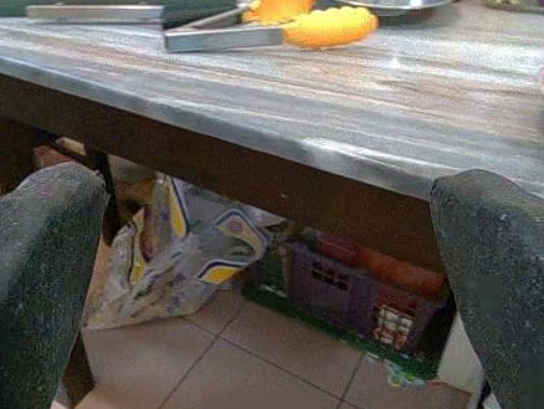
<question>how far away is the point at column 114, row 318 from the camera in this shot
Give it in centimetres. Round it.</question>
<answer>The point at column 114, row 318 sits about 104 cm away.</answer>
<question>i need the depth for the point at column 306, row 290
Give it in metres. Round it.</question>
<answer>Maybe 1.07 m.</answer>
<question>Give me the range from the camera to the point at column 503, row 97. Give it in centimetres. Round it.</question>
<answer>38 cm from the camera.</answer>
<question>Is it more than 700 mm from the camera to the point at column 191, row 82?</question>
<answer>No.</answer>
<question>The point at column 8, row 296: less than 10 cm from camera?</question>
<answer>Yes.</answer>
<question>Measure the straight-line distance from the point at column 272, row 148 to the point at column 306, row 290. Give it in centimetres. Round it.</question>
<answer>About 77 cm apart.</answer>
